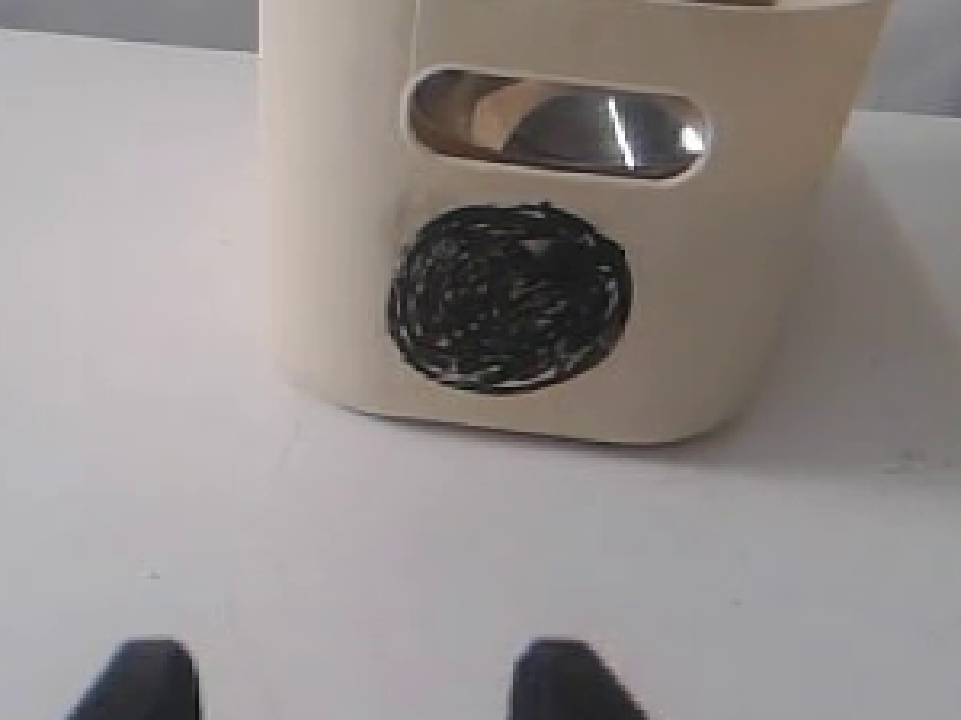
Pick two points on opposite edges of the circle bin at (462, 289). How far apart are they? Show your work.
Real size ≈ 15.5 cm
Opposite edges: (262, 72), (837, 140)
Apparent size = √((837 − 262)² + (140 − 72)²) = 579 px
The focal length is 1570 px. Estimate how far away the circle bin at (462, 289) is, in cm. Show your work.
Depth = focal length × real size / apparent size = 1570 × 15.5 / 579 = 42.0 cm
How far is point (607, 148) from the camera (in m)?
0.426
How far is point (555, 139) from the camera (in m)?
0.426
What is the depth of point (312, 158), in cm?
43.0
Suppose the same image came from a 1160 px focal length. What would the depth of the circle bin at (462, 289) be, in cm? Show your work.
Depth = focal length × real size / apparent size = 1160 × 15.5 / 579 = 31.1 cm
